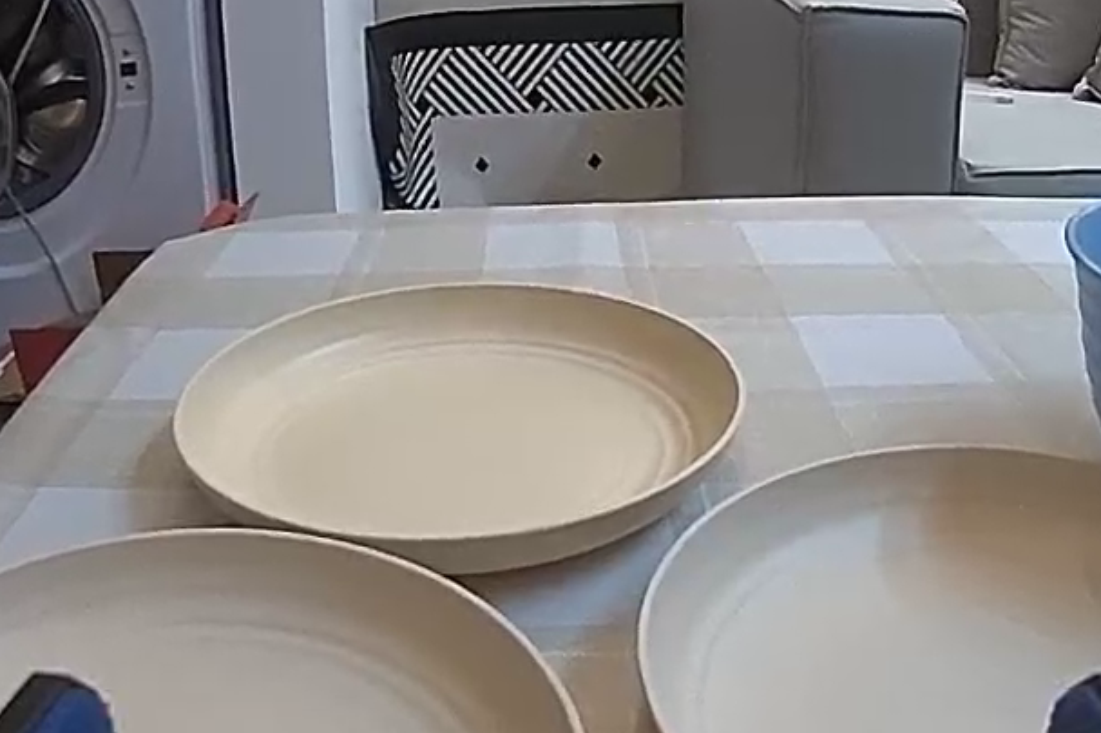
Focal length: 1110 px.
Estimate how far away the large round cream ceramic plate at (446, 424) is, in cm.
38.6
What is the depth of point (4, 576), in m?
0.273
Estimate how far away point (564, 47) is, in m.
1.809
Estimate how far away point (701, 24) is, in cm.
163.3
